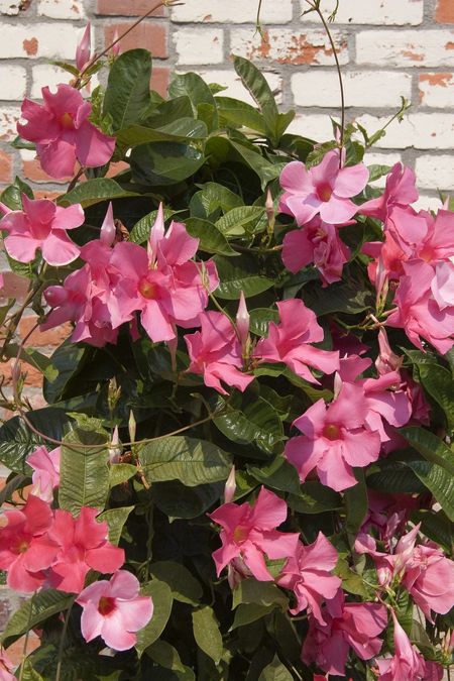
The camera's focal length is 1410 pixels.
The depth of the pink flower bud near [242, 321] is 131 centimeters.
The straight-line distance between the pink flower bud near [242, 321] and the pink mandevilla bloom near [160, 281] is 8 centimeters.
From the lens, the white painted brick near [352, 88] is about 214 centimeters away.
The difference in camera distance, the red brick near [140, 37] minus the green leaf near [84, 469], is 79 centimeters.
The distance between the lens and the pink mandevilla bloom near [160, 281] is 131 centimeters.
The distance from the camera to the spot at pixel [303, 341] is 135 centimeters.
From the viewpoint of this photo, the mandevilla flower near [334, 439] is 137 centimeters away.
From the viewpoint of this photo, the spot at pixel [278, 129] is 156 centimeters away.
